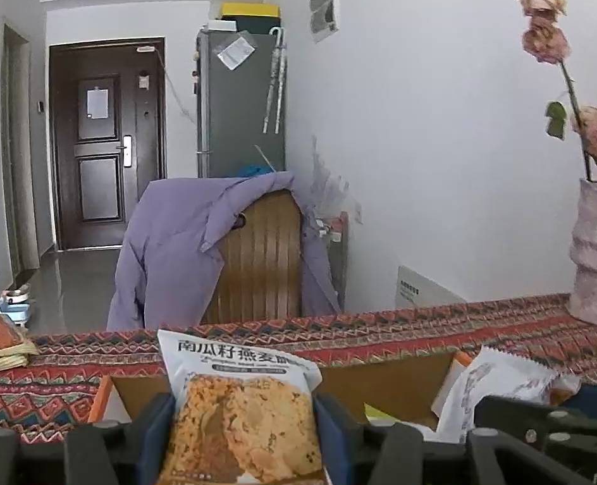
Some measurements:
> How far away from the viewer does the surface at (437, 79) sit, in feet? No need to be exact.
Roughly 5ft.
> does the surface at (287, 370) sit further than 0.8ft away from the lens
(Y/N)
N.
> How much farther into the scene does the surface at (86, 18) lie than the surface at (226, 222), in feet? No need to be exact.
Roughly 9ft.
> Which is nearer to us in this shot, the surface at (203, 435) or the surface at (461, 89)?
The surface at (203, 435).
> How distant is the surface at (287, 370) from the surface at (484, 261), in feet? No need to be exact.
Roughly 4ft.
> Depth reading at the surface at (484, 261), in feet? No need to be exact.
Roughly 4ft.
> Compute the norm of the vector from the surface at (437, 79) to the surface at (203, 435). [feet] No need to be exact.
Roughly 5ft.
